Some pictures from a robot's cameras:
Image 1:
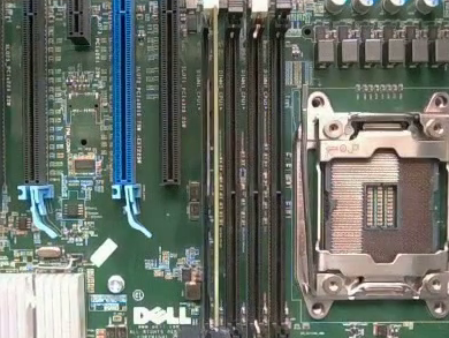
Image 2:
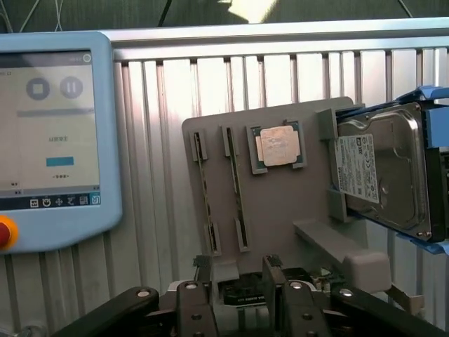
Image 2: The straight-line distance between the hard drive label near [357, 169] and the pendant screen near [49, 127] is 31.9 cm.
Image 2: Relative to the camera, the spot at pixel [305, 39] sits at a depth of 33.3 cm.
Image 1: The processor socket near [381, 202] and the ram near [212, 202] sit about 7.7 cm from each other.
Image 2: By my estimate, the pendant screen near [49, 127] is 29.0 cm from the camera.
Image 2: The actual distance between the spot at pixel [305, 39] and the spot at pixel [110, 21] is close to 104.9 cm.
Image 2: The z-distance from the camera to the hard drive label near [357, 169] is 26.8 cm.
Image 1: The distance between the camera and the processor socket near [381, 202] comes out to 21.2 cm.
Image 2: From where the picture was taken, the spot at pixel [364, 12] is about 117.9 cm away.
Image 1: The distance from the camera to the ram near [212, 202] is 20.6 cm.
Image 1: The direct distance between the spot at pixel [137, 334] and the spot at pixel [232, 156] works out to 9.3 cm.
